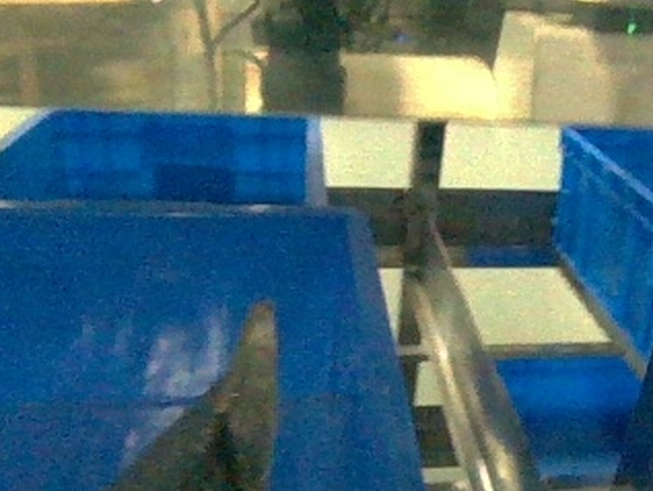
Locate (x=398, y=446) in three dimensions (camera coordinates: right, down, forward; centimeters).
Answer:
(3.4, 9.4, 39.1)

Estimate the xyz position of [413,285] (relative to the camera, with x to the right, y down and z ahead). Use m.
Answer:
(0.103, 0.047, 0.981)

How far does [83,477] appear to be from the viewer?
0.630 meters

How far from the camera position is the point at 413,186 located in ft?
3.495

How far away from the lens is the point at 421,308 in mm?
904

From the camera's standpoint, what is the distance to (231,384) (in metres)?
0.094

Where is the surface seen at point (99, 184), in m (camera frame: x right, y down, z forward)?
(-0.274, -0.077, 1.080)

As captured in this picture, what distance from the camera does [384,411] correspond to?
0.415 m

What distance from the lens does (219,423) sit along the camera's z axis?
88 mm

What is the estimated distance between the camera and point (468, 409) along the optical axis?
71.6 cm

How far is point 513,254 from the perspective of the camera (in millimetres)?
1115

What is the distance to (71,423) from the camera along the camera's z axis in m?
0.684
